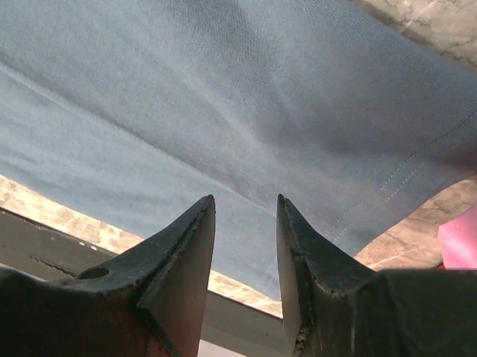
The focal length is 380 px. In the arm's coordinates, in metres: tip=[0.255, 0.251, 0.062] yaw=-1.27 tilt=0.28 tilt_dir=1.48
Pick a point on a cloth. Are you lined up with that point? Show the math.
Cloth: at (213, 74)
Where the gripper would land: (274, 128)
Gap right in the image ≈ -0.028 m
Gap up in the image ≈ 0.027 m
Image right, in the arm's axes = (cos(yaw), sin(yaw)) = (cos(-1.27), sin(-1.27)) = (0.296, -0.955)
Image up, in the arm's axes = (-sin(yaw), cos(yaw)) = (0.955, 0.296)
Move = gap right * image right + gap up * image up = -0.028 * (0.296, -0.955) + 0.027 * (0.955, 0.296) = (0.017, 0.035) m
Goal = tip + move = (0.255, 0.251) + (0.017, 0.035) = (0.272, 0.286) m
Length of the move = sqrt(0.017^2 + 0.035^2) = 0.039 m
Lined up (within 0.02 m)? 0.039 >= 0.02, so no
